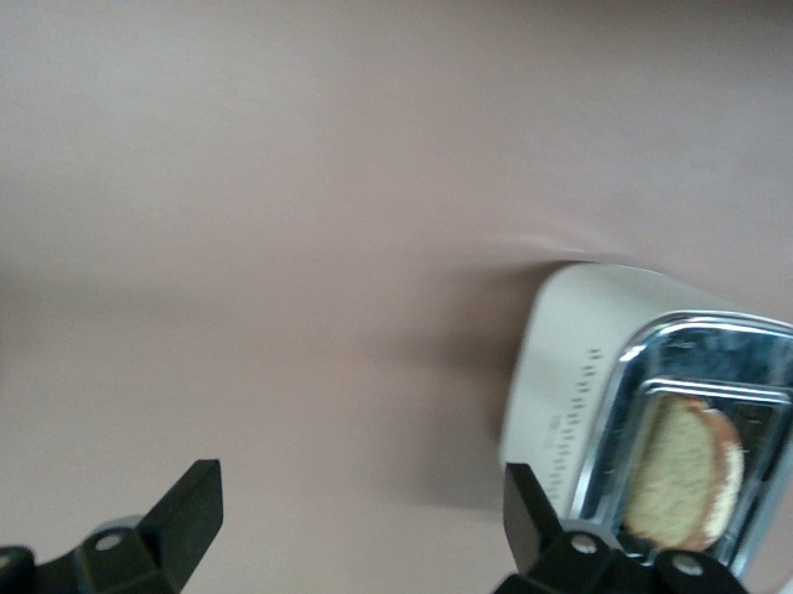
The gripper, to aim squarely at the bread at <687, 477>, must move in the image down.
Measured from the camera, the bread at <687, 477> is 31.1 centimetres away.
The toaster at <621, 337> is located 22.7 centimetres from the end effector's fingertips.
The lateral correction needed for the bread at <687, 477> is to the right.
